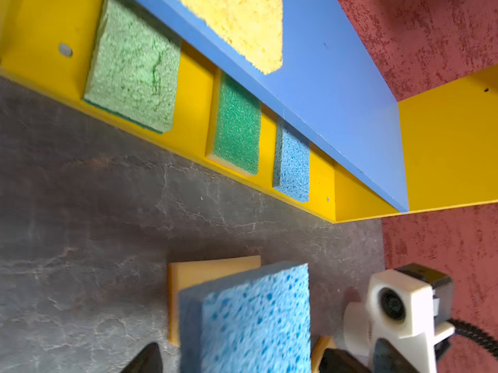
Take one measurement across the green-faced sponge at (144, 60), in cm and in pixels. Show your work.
True size ≈ 7.3 cm
Edges: (94, 50), (178, 68)
Size in pixels = sqrt((178 - 94)^2 + (68 - 50)^2) = 86 px
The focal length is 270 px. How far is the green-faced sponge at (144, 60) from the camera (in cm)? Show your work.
Distance from the camera = focal length * true size / size in pixels = 270 * 7.3 / 86 = 22.9 cm
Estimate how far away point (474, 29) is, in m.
0.522
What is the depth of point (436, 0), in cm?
47.2
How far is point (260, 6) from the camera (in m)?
0.178
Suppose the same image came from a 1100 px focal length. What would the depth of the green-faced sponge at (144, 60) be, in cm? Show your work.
Distance from the camera = focal length * true size / size in pixels = 1100 * 7.3 / 86 = 93.4 cm
